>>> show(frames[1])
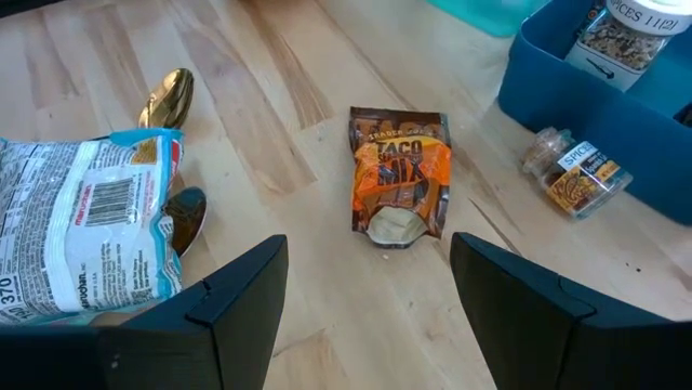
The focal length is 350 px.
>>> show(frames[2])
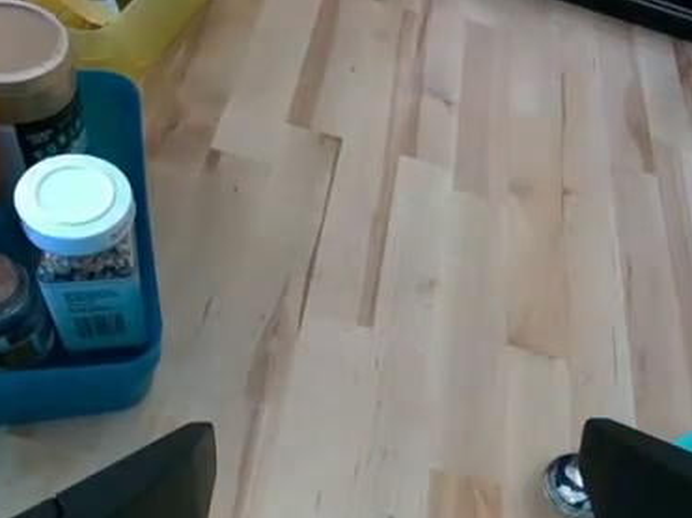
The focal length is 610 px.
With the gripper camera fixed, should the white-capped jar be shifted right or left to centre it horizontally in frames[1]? left
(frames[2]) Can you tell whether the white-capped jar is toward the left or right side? left
